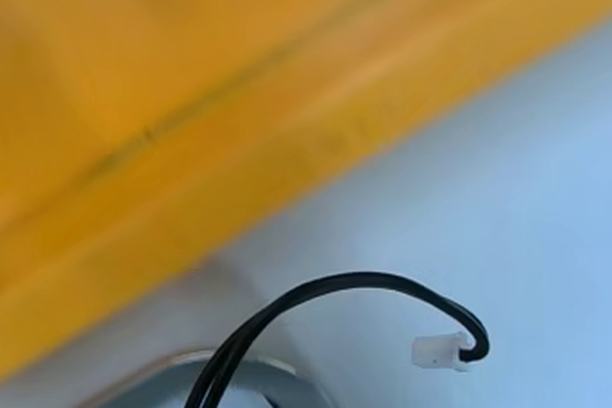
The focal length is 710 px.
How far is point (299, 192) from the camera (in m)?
0.142
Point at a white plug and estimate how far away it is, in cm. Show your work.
Pixel: (423, 349)
Edges: (412, 350), (459, 350)
Apparent span = 459 − 412 = 47 px
Physical span ≈ 1.5 cm
Distance from the camera = focal length × physical span ÷ apparent span = 710 × 1.5 ÷ 47 = 22.7 cm
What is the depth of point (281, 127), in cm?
13.8
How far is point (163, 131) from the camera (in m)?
0.201
